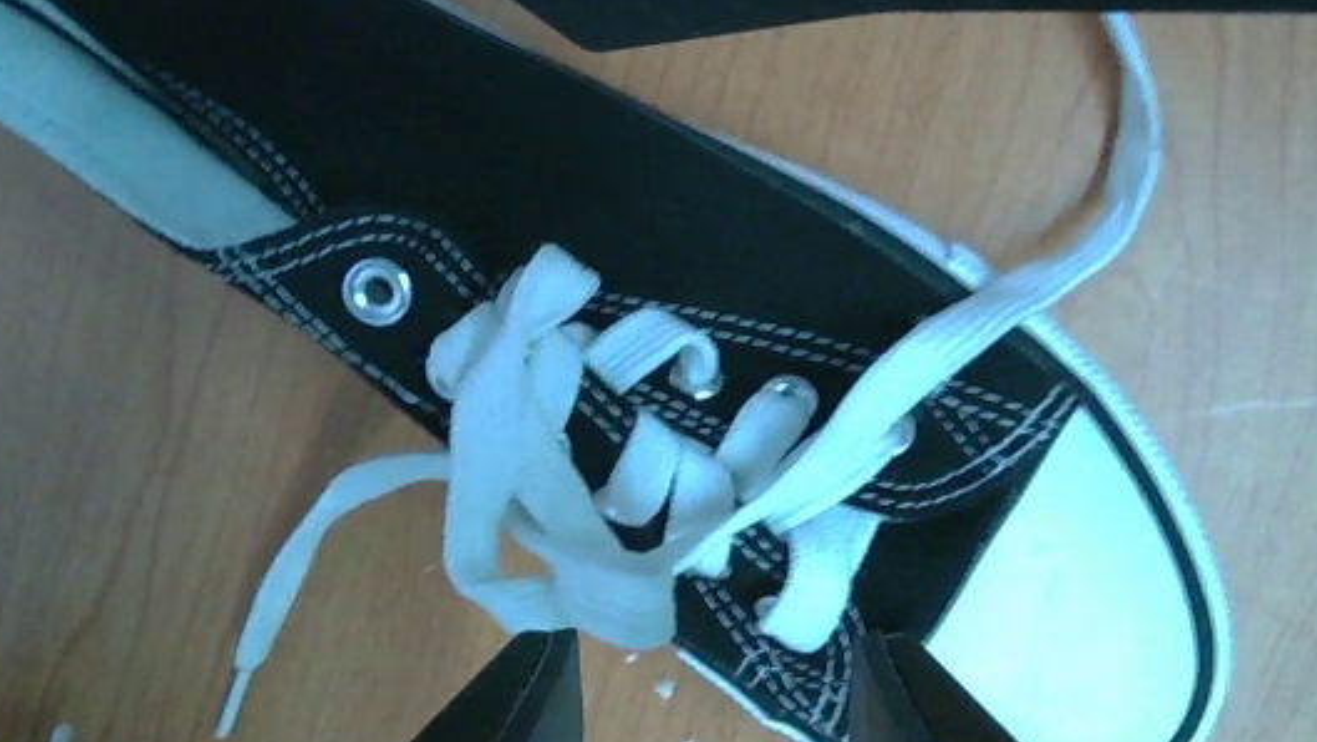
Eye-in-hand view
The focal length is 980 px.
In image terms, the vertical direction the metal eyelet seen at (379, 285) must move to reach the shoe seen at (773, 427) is down.
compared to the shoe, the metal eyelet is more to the left in this shot.
